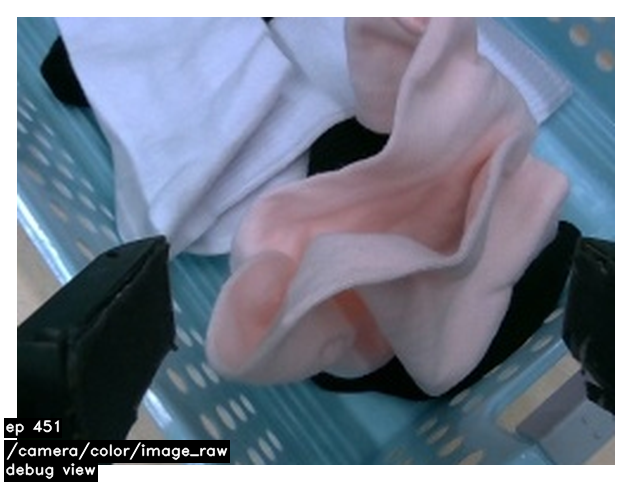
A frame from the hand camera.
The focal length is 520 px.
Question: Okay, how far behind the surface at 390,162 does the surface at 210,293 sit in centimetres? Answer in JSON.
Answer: {"result_cm": 6.8}

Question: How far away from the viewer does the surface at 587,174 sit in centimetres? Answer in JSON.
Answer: {"result_cm": 21.5}

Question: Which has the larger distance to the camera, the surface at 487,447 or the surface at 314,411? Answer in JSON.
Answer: {"result": "surface at 314,411"}

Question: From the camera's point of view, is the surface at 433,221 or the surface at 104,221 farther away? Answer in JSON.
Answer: {"result": "surface at 104,221"}

